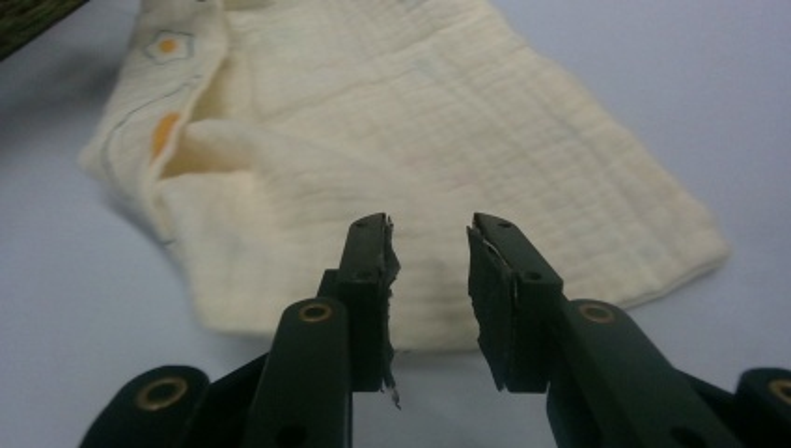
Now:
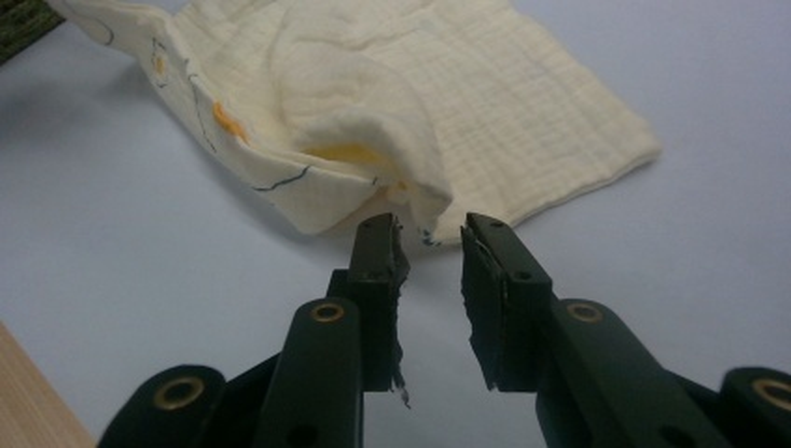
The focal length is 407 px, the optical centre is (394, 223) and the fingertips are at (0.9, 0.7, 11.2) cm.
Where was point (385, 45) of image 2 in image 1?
[370, 90]
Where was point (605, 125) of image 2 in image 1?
[652, 212]
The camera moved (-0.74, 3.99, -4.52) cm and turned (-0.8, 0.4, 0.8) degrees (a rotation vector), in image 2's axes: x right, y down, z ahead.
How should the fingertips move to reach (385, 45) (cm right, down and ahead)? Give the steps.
In image 1: (370, 90)
Lens distortion: small
Without the rotation = (370, 90) rotated by (0.8, -0.4, -0.8) degrees = (365, 84)
Shift in y = 84 - 45 = 39 px
Pixels from centre = 84 - 223 = -139 px
Depth = (focal length × move down - pixels from centre × move ahead) / shift = (407 × 3.99 - (-139) × (-4.52)) / 39 = (1623.93 - 628.28) / 39 = 995.65 / 39 = 25.5 cm
Right of the camera = (x - centre x) × depth / focal length = (385 - 394) × 25.5 / 407 = -0.6 cm
Down from the camera = (y - centre y) × depth / focal length = (45 - 223) × 25.5 / 407 = -11.2 cm
Offset = (right, down, depth) - fingertips = (-0.6, -11.2, 25.5) - (0.9, 0.7, 11.2) = (-1.5, -11.9, 14.3) cm
Between the fingers? no
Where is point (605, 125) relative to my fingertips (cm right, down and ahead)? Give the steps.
In image 1: (652, 212)
Lens distortion: small
Without the rotation = (652, 212) rotated by (0.8, -0.4, -0.8) degrees = (648, 203)
Shift in y = 203 - 125 = 78 px
Pixels from centre = 203 - 223 = -20 px
Depth = (focal length × move down - pixels from centre × move ahead) / shift = (407 × 3.99 - (-20) × (-4.52)) / 78 = (1623.93 - 90.4) / 78 = 1533.53 / 78 = 19.7 cm
Right of the camera = (x - centre x) × depth / focal length = (605 - 394) × 19.7 / 407 = 10.2 cm
Down from the camera = (y - centre y) × depth / focal length = (125 - 223) × 19.7 / 407 = -4.7 cm
Offset = (right, down, depth) - fingertips = (10.2, -4.7, 19.7) - (0.9, 0.7, 11.2) = (9.3, -5.4, 8.5) cm
Between the fingers? no
